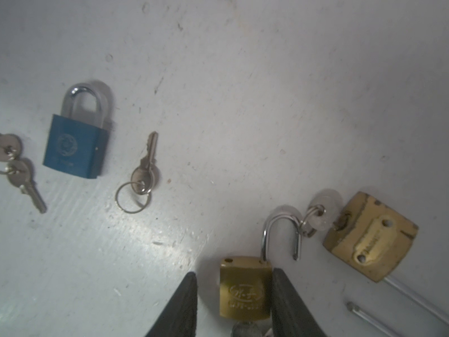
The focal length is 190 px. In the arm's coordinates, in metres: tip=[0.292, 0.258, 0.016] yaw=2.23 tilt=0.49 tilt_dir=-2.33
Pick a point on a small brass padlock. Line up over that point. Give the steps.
Small brass padlock: at (245, 291)
Spot straight below the gripper: (227, 286)
Error right in the image ≈ 0.008 m
Error up in the image ≈ 0.006 m, after correcting for the viewing angle (in raw pixels, the point is below the landing spot)
Image right, in the arm's axes = (cos(yaw), sin(yaw)) = (cos(2.23), sin(2.23)) = (-0.612, 0.790)
Image up, in the arm's axes = (-sin(yaw), cos(yaw)) = (-0.790, -0.612)
Move = error right * image right + error up * image up = 0.008 * (-0.612, 0.790) + 0.006 * (-0.790, -0.612) = (-0.010, 0.003) m
Target = tip + move = (0.292, 0.258) + (-0.010, 0.003) = (0.282, 0.261) m
Length of the move = sqrt((-0.010)^2 + 0.003^2) = 0.010 m
Already lined up (within 0.02 m)? 0.010 < 0.02, so yes
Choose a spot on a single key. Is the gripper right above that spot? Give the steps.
Single key: at (144, 166)
Spot straight below the gripper: (227, 286)
Error right in the image ≈ -0.041 m
Error up in the image ≈ 0.056 m
Image right, in the arm's axes = (cos(yaw), sin(yaw)) = (cos(2.23), sin(2.23)) = (-0.612, 0.790)
Image up, in the arm's axes = (-sin(yaw), cos(yaw)) = (-0.790, -0.612)
Move = error right * image right + error up * image up = -0.041 * (-0.612, 0.790) + 0.056 * (-0.790, -0.612) = (-0.019, -0.067) m
Target = tip + move = (0.292, 0.258) + (-0.019, -0.067) = (0.273, 0.191) m
Length of the move = sqrt((-0.019)^2 + (-0.067)^2) = 0.070 m
Lined up (within 0.02 m)? 0.070 >= 0.02, so no
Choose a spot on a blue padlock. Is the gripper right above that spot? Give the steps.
Blue padlock: at (75, 146)
Spot straight below the gripper: (227, 286)
Error right in the image ≈ -0.072 m
Error up in the image ≈ 0.064 m
Image right, in the arm's axes = (cos(yaw), sin(yaw)) = (cos(2.23), sin(2.23)) = (-0.612, 0.790)
Image up, in the arm's axes = (-sin(yaw), cos(yaw)) = (-0.790, -0.612)
Move = error right * image right + error up * image up = -0.072 * (-0.612, 0.790) + 0.064 * (-0.790, -0.612) = (-0.006, -0.096) m
Target = tip + move = (0.292, 0.258) + (-0.006, -0.096) = (0.286, 0.162) m
Length of the move = sqrt((-0.006)^2 + (-0.096)^2) = 0.096 m
Lined up (within 0.02 m)? 0.096 >= 0.02, so no
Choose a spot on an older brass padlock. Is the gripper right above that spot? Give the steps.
Older brass padlock: at (370, 239)
Spot straight below the gripper: (227, 286)
Error right in the image ≈ 0.062 m
Error up in the image ≈ 0.026 m
Image right, in the arm's axes = (cos(yaw), sin(yaw)) = (cos(2.23), sin(2.23)) = (-0.612, 0.790)
Image up, in the arm's axes = (-sin(yaw), cos(yaw)) = (-0.790, -0.612)
Move = error right * image right + error up * image up = 0.062 * (-0.612, 0.790) + 0.026 * (-0.790, -0.612) = (-0.058, 0.033) m
Target = tip + move = (0.292, 0.258) + (-0.058, 0.033) = (0.234, 0.291) m
Length of the move = sqrt((-0.058)^2 + 0.033^2) = 0.067 m
Lined up (within 0.02 m)? 0.067 >= 0.02, so no
